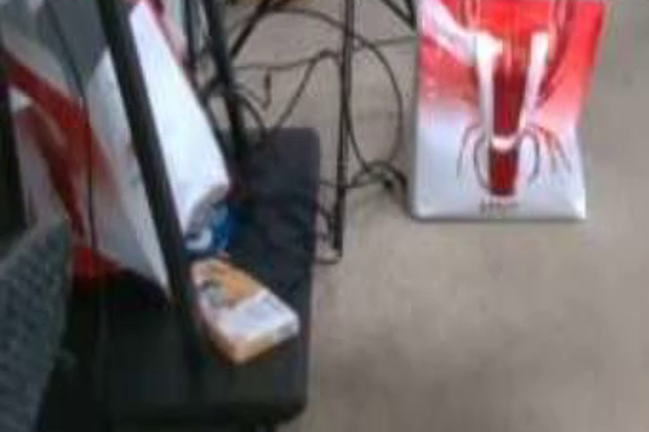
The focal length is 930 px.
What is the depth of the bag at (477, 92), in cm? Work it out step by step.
True size ~ 27.0 cm
Endpoints: (417, 90), (584, 97)
Size in the image = sqrt((584 - 417)**2 + (97 - 90)**2) = 167 px
Depth = focal length * true size / size in the image = 930 * 27.0 / 167 = 150.4 cm
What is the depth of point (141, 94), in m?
1.022
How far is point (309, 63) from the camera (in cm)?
215.5
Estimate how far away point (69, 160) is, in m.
1.137
